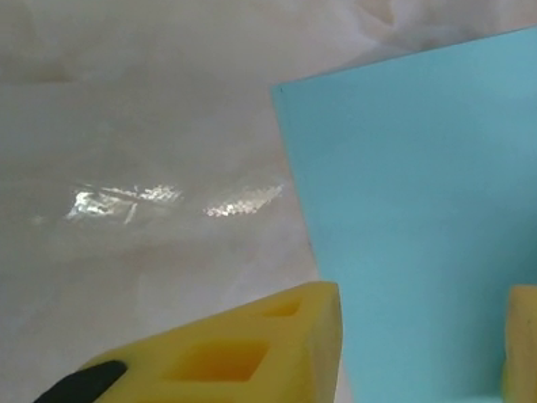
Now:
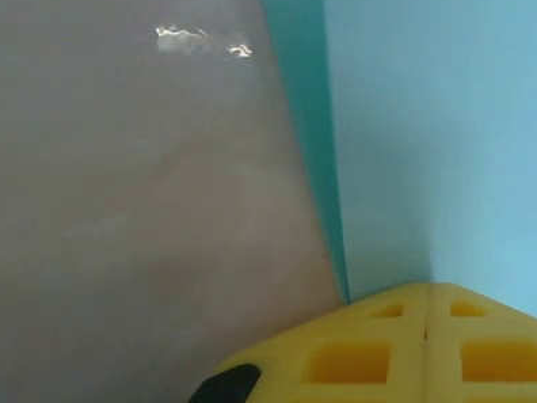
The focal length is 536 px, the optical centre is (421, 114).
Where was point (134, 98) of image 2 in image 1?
[230, 141]
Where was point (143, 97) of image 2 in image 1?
[233, 141]
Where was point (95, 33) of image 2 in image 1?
[215, 110]
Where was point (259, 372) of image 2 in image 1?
on the gripper
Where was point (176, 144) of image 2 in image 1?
[247, 166]
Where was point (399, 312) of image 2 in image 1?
on the gripper
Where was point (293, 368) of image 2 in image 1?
on the gripper
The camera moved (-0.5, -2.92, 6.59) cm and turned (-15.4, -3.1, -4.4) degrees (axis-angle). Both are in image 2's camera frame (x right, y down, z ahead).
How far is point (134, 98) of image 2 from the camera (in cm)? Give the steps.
Same point in image 1: (230, 141)
Lens distortion: small
Without the rotation = (230, 141) rotated by (15.4, 3.1, 4.4) degrees = (262, -18)
Parallax in x = 262 - 134 = 128 px
Pixels from centre = 262 - 421 = -159 px
Depth = (focal length × move right - pixels from centre × move ahead) / parallax = (536 × (-0.5) - (-159) × 6.59) / 128 = (-268 - (-1047.81)) / 128 = 779.81 / 128 = 6.1 cm
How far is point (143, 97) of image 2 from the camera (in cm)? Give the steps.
Same point in image 1: (233, 141)
Lens distortion: small
Without the rotation = (233, 141) rotated by (15.4, 3.1, 4.4) degrees = (265, -18)
Parallax in x = 265 - 143 = 122 px
Pixels from centre = 265 - 421 = -156 px
Depth = (focal length × move right - pixels from centre × move ahead) / parallax = (536 × (-0.5) - (-156) × 6.59) / 122 = (-268 - (-1028.04)) / 122 = 760.04 / 122 = 6.2 cm
